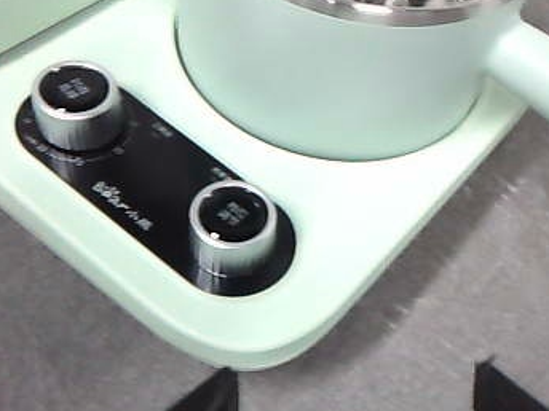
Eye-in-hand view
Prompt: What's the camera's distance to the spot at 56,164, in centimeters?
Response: 30.3 cm or so.

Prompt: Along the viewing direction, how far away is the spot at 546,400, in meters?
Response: 0.325 m or so.

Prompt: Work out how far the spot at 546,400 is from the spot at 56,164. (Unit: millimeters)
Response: roughly 241 mm

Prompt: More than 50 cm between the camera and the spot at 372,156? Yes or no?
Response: No.

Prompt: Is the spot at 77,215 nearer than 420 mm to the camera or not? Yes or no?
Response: Yes.

